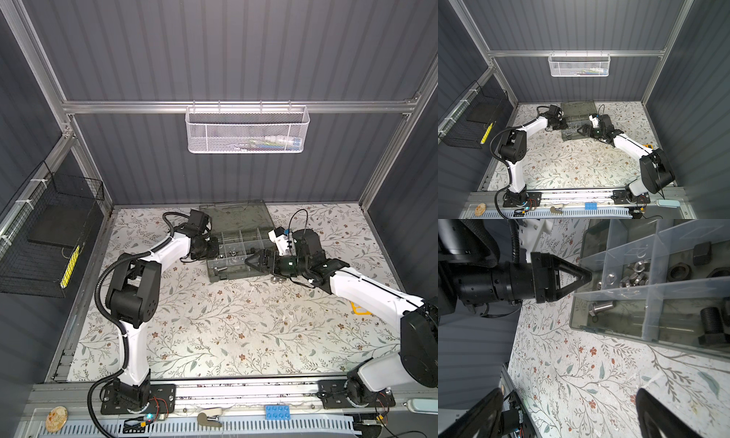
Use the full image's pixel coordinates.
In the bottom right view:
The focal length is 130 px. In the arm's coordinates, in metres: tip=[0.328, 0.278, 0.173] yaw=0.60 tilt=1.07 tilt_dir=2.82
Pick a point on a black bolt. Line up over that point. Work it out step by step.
Black bolt: pixel (713, 326)
Going straight down, the gripper lands at: (649, 378)
Offset right in the image ≈ 0.080 m
Offset up in the image ≈ 0.055 m
Image right, in the arm's axes = (cos(yaw), sin(yaw)) = (cos(0.60), sin(0.60)) = (0.825, 0.565)
Image up, in the arm's axes = (-sin(yaw), cos(yaw)) = (-0.565, 0.825)
Move = offset right × image right + offset up × image up = 0.080 × (0.825, 0.565) + 0.055 × (-0.565, 0.825) = (0.035, 0.091) m
New position = tip + move = (0.328, 0.278) + (0.035, 0.091) = (0.363, 0.369) m
Length of the move = √(0.035² + 0.091²) = 0.097 m
Lined up before moving (within 0.02 m)? 0.097 ≥ 0.02, so no
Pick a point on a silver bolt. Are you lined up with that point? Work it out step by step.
Silver bolt: pixel (602, 306)
Going straight down, the gripper lands at: (649, 378)
Offset right in the image ≈ -0.056 m
Offset up in the image ≈ 0.120 m
Image right, in the arm's axes = (cos(yaw), sin(yaw)) = (cos(0.60), sin(0.60)) = (0.825, 0.565)
Image up, in the arm's axes = (-sin(yaw), cos(yaw)) = (-0.565, 0.825)
Move = offset right × image right + offset up × image up = -0.056 × (0.825, 0.565) + 0.120 × (-0.565, 0.825) = (-0.114, 0.067) m
New position = tip + move = (0.328, 0.278) + (-0.114, 0.067) = (0.214, 0.345) m
Length of the move = √((-0.114)² + 0.067²) = 0.132 m
Lined up (within 0.02 m)? 0.132 ≥ 0.02, so no
